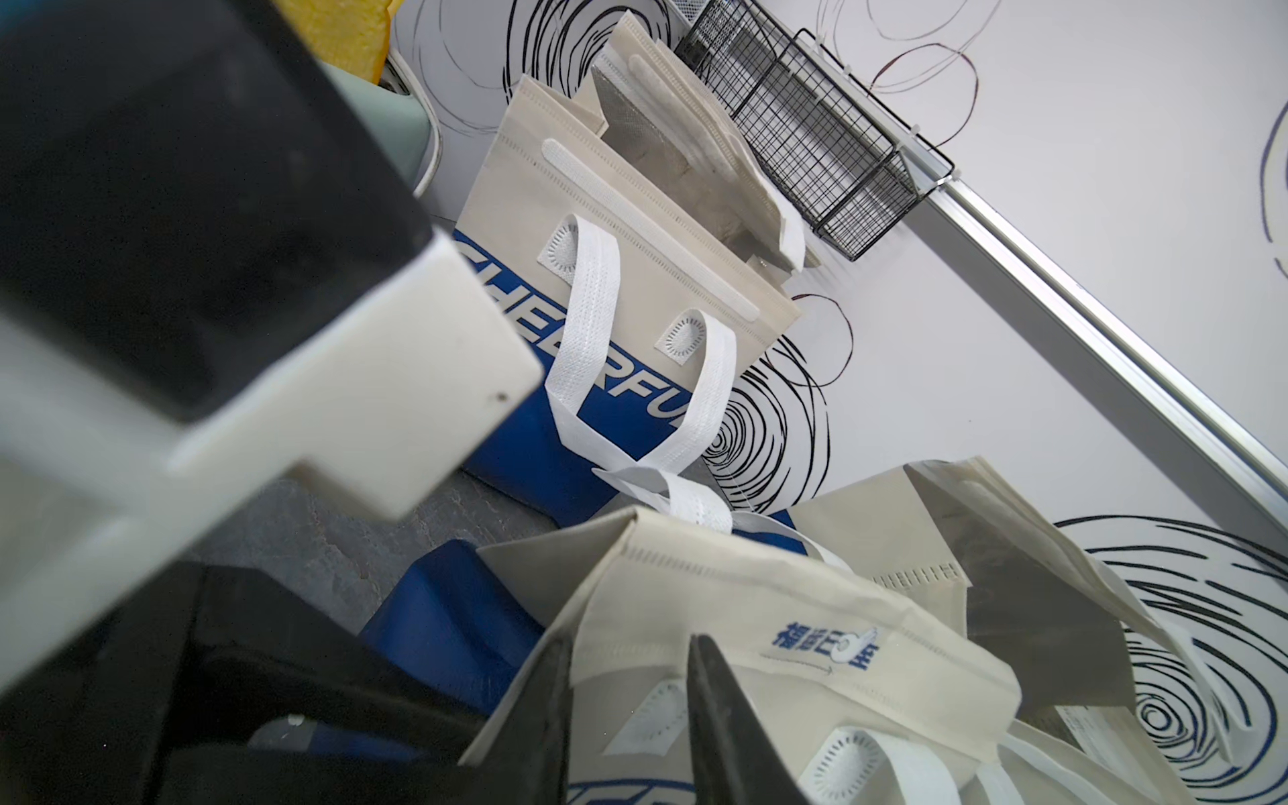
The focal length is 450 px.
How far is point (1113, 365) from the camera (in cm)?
40.8
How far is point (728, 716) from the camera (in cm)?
7.0
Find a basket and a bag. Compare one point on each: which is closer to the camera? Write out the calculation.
Basket: at (847, 160), depth ≈ 54.3 cm
Bag: at (673, 132), depth ≈ 29.6 cm
Depths: 29.6 < 54.3
Answer: bag
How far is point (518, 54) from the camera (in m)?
0.570
